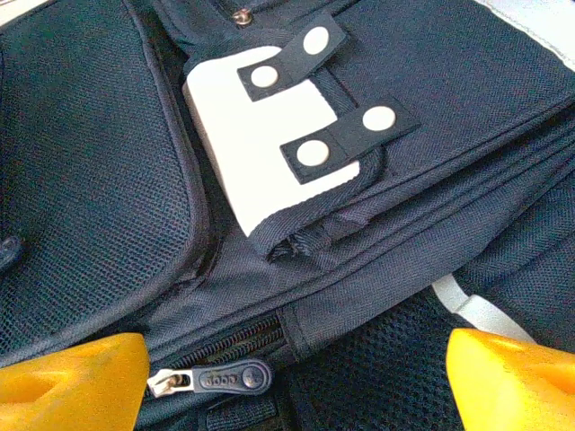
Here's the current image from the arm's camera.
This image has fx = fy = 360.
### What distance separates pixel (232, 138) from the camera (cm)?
It's roughly 16.6 centimeters from the lens.

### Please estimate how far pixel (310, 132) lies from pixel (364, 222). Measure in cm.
Around 5.2 centimeters, point to point.

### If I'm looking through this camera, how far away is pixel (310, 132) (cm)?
Depth: 16.3 centimeters.

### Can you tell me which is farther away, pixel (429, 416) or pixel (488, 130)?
It would be pixel (488, 130).

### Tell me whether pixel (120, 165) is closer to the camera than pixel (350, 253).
Nope.

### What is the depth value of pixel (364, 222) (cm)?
That's 13.8 centimeters.

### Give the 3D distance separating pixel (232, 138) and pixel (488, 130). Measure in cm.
11.2 centimeters

